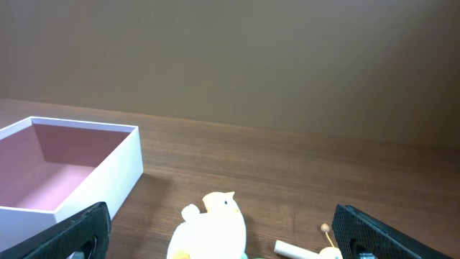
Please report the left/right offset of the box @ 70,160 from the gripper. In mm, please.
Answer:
288 mm to the left
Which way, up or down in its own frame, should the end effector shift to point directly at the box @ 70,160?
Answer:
down
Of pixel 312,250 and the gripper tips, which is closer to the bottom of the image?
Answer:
pixel 312,250
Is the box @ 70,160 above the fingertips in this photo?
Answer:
yes
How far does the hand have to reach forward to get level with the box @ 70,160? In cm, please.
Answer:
28.5 cm
